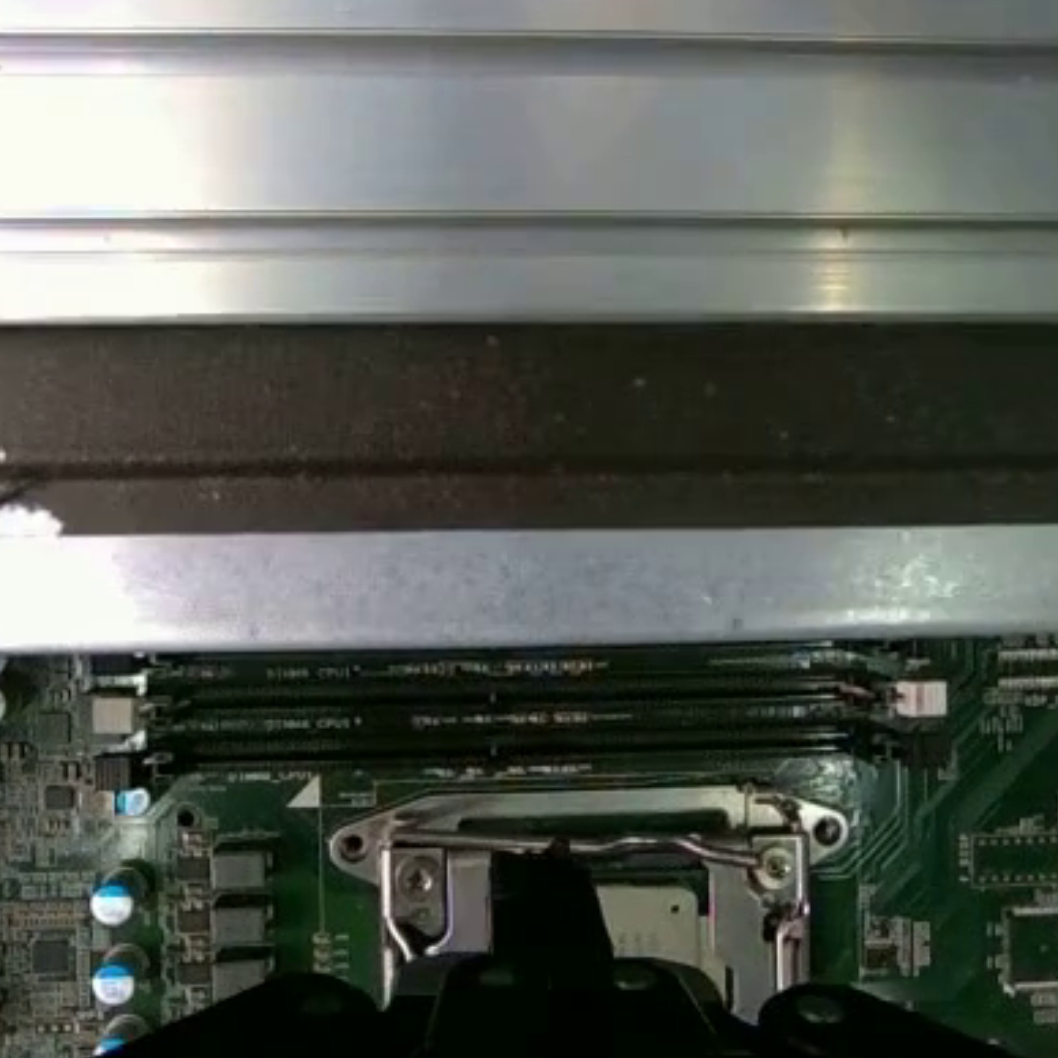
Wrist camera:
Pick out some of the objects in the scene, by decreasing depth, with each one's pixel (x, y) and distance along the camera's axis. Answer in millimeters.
1. black RAM slot: [740, 669]; 213 mm
2. black RAM slot: [478, 748]; 210 mm
3. black RAM slot: [443, 721]; 210 mm
4. cylindrical capacitor: [121, 1032]; 205 mm
5. cylindrical capacitor: [121, 893]; 199 mm
6. cylindrical capacitor: [115, 980]; 199 mm

